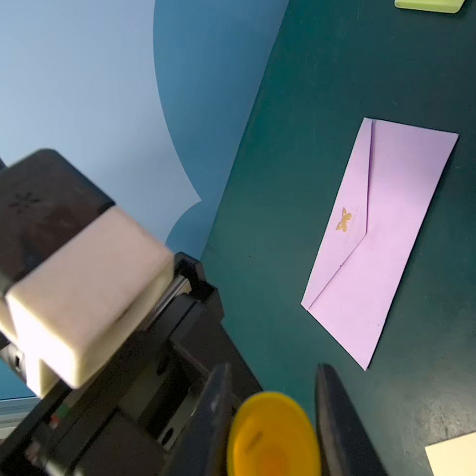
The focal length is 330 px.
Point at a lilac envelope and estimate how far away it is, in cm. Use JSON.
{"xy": [399, 157], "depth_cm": 33.4}
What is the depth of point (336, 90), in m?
0.434
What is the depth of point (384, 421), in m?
0.295
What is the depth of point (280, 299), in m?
0.442
